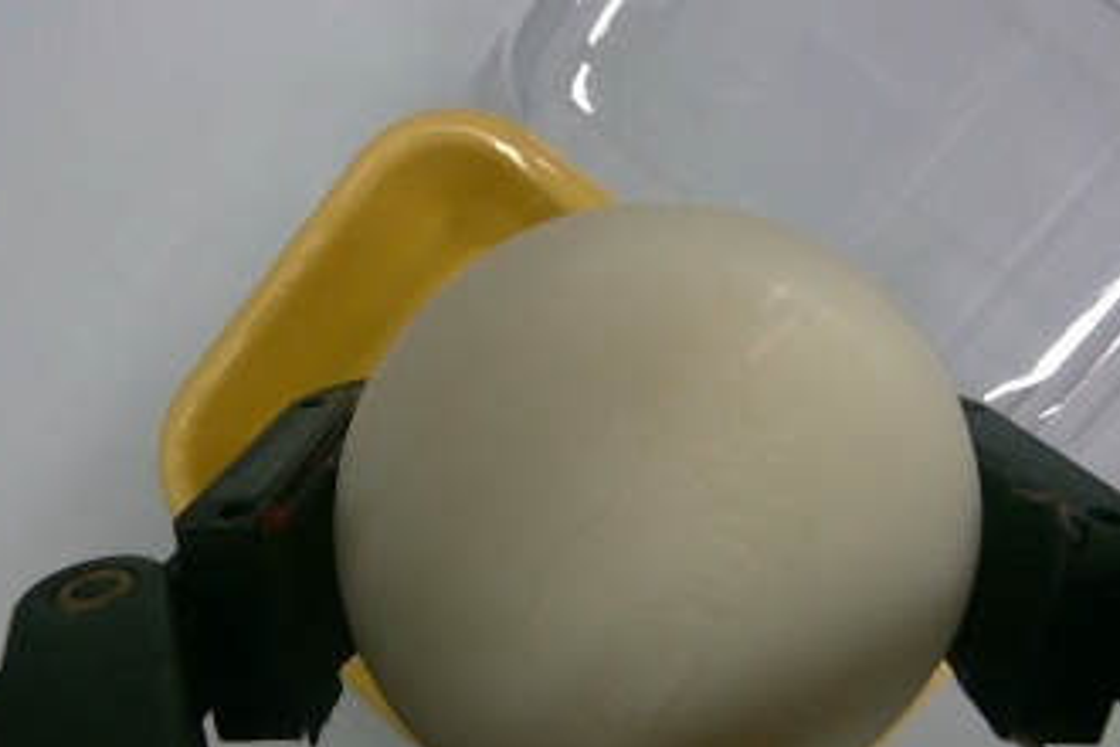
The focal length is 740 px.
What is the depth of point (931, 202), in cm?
15.0
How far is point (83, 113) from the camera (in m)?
0.175
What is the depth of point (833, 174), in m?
0.152
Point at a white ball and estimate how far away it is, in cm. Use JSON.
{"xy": [656, 517], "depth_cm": 6.6}
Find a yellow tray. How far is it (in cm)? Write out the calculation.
Pixel: (456, 178)
Endpoints: (174, 398), (535, 139)
Span in pixels = sqrt((535 - 174)**2 + (398 - 139)**2) = 444 px
Real span ~ 7.8 cm
Depth = focal length * real span / span in pixels = 740 * 7.8 / 444 = 13.0 cm
